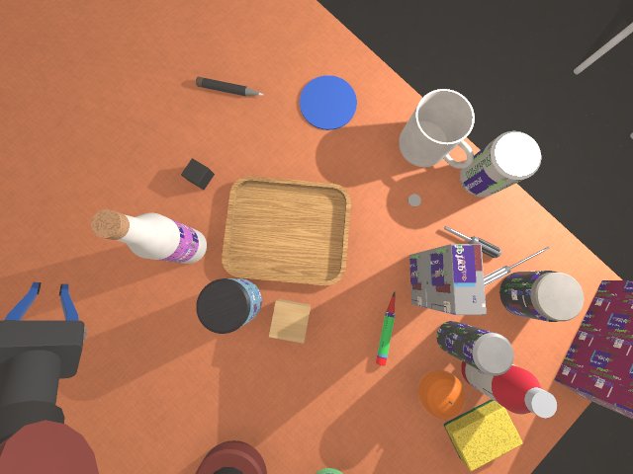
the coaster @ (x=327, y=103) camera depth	60.2 cm
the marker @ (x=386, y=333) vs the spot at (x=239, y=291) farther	The marker @ (x=386, y=333)
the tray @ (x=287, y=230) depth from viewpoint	57.2 cm
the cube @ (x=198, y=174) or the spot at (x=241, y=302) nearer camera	The spot at (x=241, y=302)
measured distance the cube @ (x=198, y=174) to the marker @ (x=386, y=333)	40.3 cm
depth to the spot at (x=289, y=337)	50.0 cm
